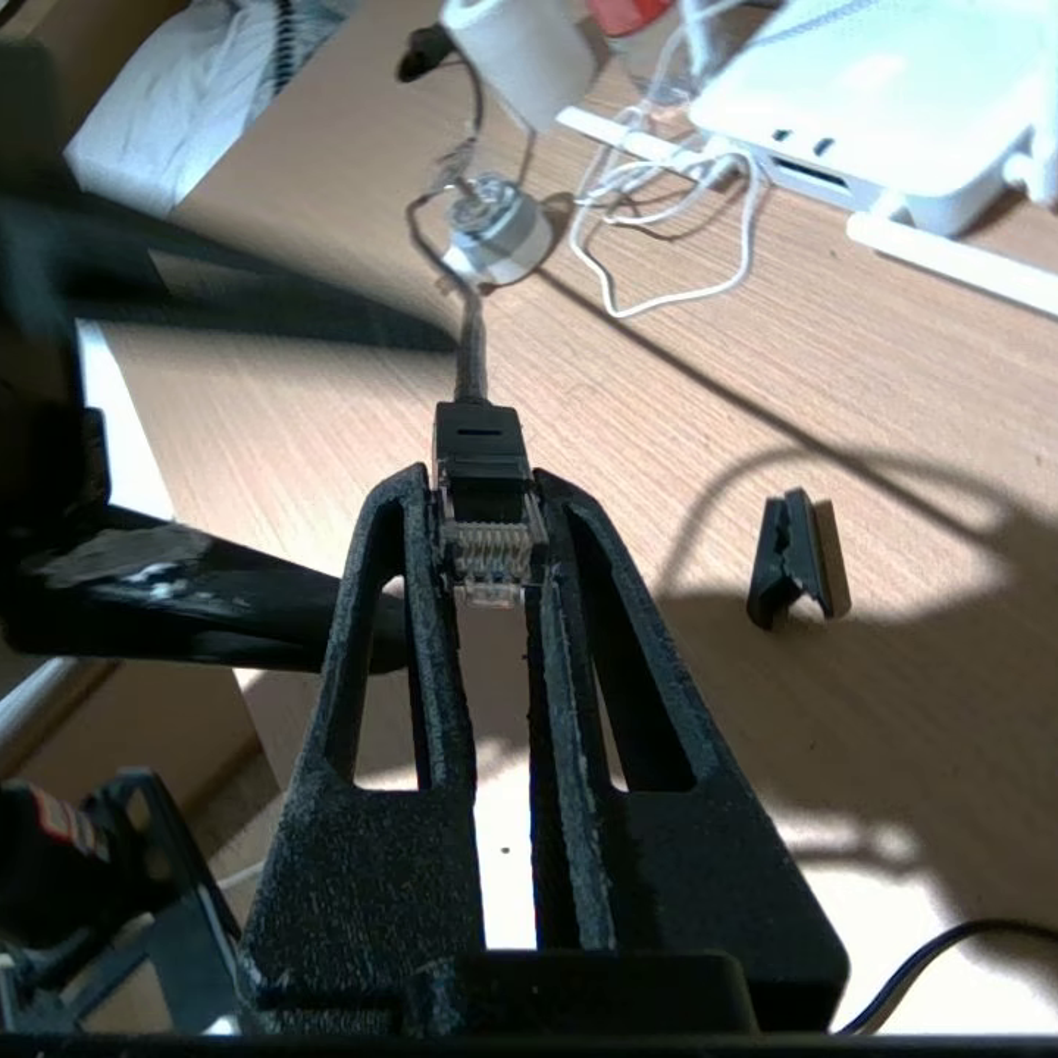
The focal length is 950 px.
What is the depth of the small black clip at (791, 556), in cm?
38.9
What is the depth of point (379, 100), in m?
0.89
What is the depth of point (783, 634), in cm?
39.9
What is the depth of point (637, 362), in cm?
52.8
